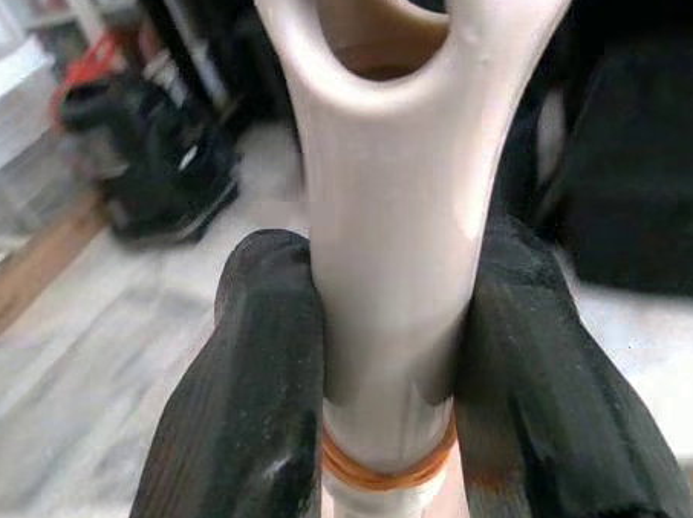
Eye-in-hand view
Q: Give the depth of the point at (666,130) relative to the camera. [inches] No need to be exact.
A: Depth: 36 inches.
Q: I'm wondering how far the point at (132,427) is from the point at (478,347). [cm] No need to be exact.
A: It comes to 109 centimetres.
